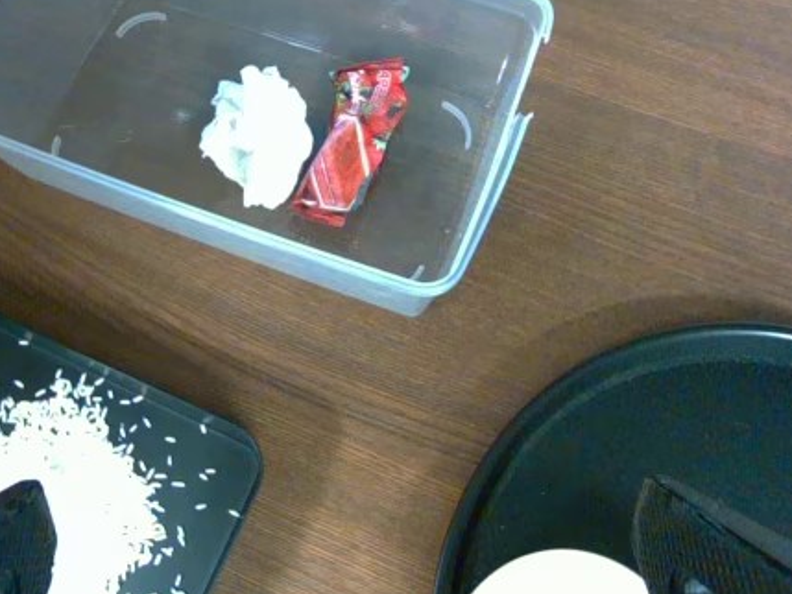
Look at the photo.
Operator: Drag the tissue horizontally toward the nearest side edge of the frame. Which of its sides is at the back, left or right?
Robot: right
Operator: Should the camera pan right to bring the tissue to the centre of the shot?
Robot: no
